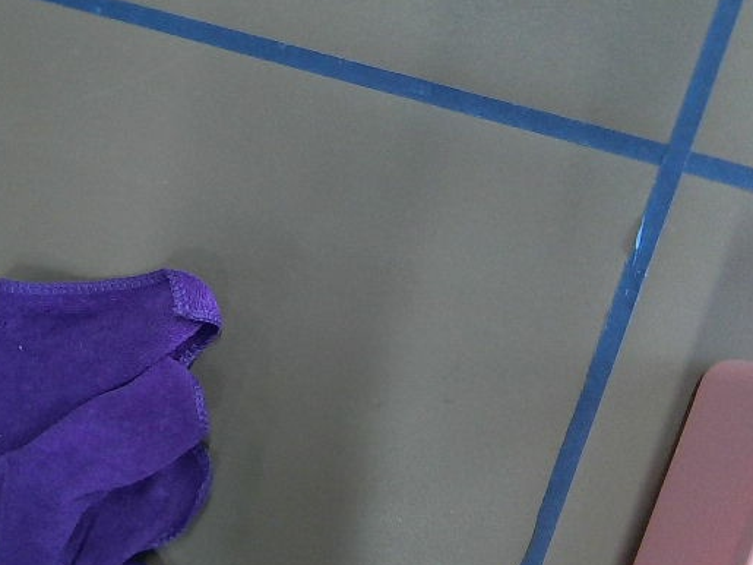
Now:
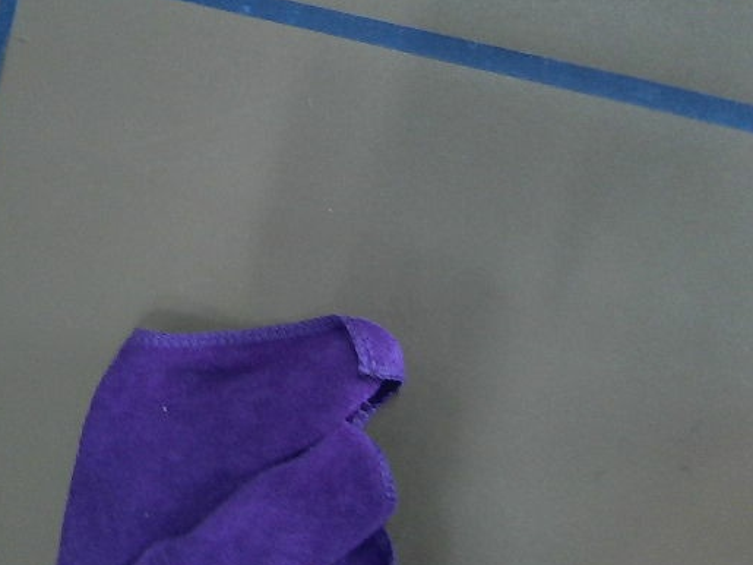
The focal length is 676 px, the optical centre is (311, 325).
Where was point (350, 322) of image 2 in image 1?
[171, 274]
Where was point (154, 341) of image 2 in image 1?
[10, 289]
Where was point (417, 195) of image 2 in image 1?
[235, 170]
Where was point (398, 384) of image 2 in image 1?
[216, 327]
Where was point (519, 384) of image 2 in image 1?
[316, 329]
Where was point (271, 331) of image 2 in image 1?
[112, 282]
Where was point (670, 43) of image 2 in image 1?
[435, 50]
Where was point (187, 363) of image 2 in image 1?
[40, 308]
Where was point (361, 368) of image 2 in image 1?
[176, 310]
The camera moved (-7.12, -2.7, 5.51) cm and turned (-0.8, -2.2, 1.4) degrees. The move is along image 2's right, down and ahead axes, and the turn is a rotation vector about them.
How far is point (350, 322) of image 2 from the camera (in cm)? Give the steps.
In image 1: (171, 274)
Lens distortion: small
Without the rotation = (171, 274) rotated by (0.8, 2.2, -1.4) degrees = (196, 268)
Parallax in x = 196 − 350 = -154 px
Pixels from centre = 196 − 311 = -115 px
Depth = (focal length × move right − pixels from centre × move ahead) / parallax = (676 × (-7.12) − (-115) × 5.51) / (-154) = (-4813.12 − (-633.65)) / (-154) = -4179.47 / (-154) = 27.1 cm
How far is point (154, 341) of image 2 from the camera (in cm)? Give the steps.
In image 1: (10, 289)
Lens distortion: small
Without the rotation = (10, 289) rotated by (0.8, 2.2, -1.4) degrees = (39, 287)
Parallax in x = 39 − 154 = -115 px
Pixels from centre = 39 − 311 = -272 px
Depth = (focal length × move right − pixels from centre × move ahead) / parallax = (676 × (-7.12) − (-272) × 5.51) / (-115) = (-4813.12 − (-1498.72)) / (-115) = -3314.4 / (-115) = 28.8 cm
